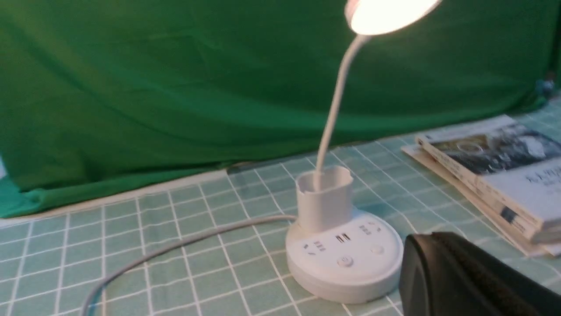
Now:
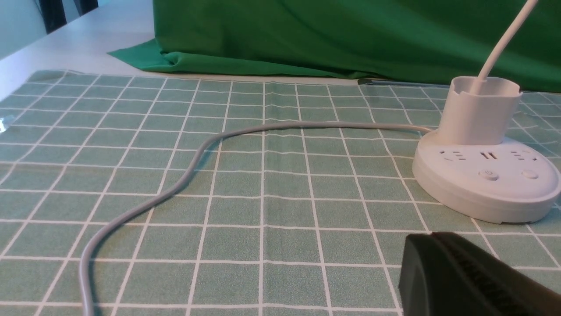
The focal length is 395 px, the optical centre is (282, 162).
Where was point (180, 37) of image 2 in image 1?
[36, 172]
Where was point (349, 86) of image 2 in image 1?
[219, 179]
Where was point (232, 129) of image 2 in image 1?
[113, 270]
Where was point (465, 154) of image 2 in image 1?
[324, 243]
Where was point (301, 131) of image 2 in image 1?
[183, 250]
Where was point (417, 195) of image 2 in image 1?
[295, 293]
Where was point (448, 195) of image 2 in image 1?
[319, 288]
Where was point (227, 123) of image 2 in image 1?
[106, 262]
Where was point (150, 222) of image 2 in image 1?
out of view
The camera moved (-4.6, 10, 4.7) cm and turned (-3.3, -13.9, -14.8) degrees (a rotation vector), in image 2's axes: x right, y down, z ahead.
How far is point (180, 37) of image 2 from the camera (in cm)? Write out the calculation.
In image 1: (36, 172)
Lens distortion: small
Without the rotation = (36, 172) rotated by (3.3, 13.9, 14.8) degrees = (160, 104)
Parallax in y = 104 - 37 = 67 px
Pixels from centre = 104 - 162 = -58 px
Depth = (focal length * move down - pixels from centre * move ahead) / parallax = (395 * 10 - (-58) * 4.7) / 67 = (3950 - (-272.6)) / 67 = 4222.6 / 67 = 63.0 cm
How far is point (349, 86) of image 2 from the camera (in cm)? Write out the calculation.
In image 1: (219, 179)
Lens distortion: small
Without the rotation = (219, 179) rotated by (3.3, 13.9, 14.8) degrees = (315, 152)
Parallax in y = 152 - 86 = 66 px
Pixels from centre = 152 - 162 = -10 px
Depth = (focal length * move down - pixels from centre * move ahead) / parallax = (395 * 10 - (-10) * 4.7) / 66 = (3950 - (-47)) / 66 = 3997 / 66 = 60.6 cm
